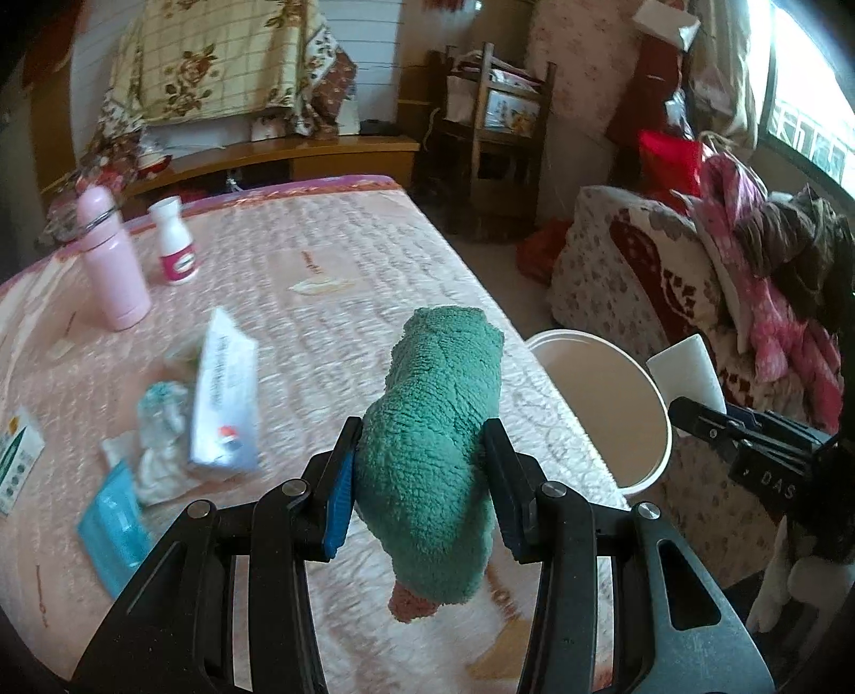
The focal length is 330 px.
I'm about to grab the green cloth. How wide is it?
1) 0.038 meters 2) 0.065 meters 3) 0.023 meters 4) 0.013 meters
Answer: 1
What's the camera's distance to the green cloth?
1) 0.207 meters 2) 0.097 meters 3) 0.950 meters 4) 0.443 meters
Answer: 2
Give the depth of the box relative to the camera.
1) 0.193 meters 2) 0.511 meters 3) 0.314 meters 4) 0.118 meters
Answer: 1
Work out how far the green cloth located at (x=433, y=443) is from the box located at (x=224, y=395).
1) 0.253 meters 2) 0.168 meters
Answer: 2
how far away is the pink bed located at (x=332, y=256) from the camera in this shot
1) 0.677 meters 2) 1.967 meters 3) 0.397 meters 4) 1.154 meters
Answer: 3
